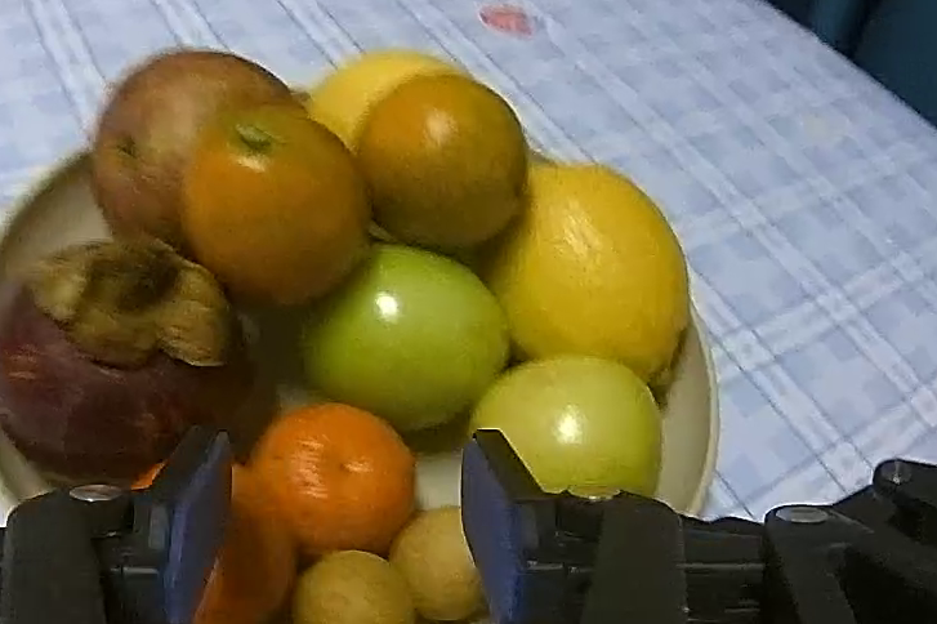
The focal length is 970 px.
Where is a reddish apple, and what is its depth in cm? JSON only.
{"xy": [165, 138], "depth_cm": 23.8}
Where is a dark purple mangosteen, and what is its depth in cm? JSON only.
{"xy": [112, 370], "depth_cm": 18.7}
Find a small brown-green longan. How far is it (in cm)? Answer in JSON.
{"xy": [356, 614], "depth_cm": 17.8}
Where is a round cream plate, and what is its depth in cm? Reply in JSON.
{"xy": [696, 382], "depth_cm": 24.4}
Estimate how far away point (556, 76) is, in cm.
39.0
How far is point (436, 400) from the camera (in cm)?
21.9
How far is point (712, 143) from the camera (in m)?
0.371
